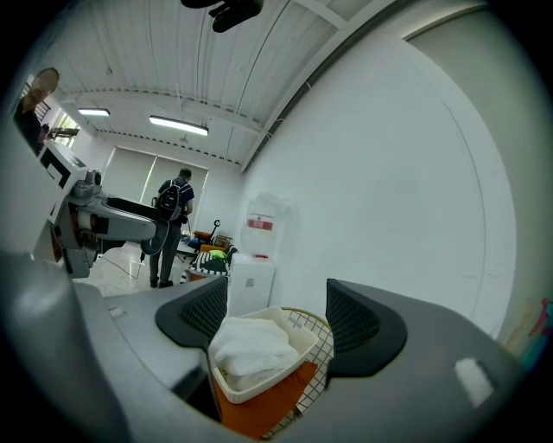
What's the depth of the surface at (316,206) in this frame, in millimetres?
It's roughly 674mm from the lens.
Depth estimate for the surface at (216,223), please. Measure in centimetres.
The camera is 302.1cm from the surface at (216,223).
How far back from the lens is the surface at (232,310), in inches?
The surface at (232,310) sits about 28.2in away.
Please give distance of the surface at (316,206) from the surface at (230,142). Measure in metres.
About 2.918m apart.
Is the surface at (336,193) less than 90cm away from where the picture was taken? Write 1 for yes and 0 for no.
1
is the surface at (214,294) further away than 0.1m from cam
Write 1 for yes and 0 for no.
0
